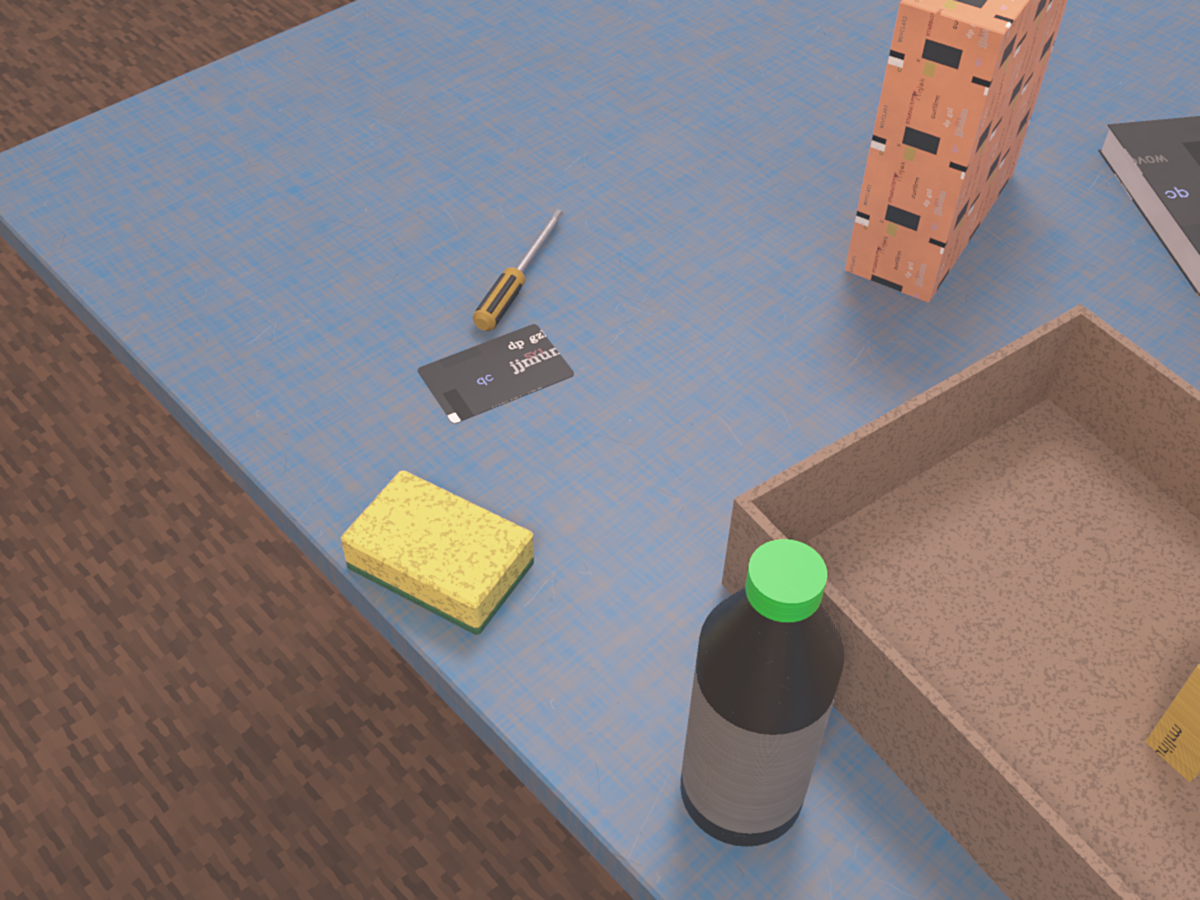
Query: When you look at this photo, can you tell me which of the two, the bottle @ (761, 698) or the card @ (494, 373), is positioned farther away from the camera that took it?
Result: card
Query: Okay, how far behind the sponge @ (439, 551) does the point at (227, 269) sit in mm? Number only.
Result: 188
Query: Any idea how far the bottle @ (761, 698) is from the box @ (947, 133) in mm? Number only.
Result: 412
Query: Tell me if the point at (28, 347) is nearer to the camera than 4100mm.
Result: yes
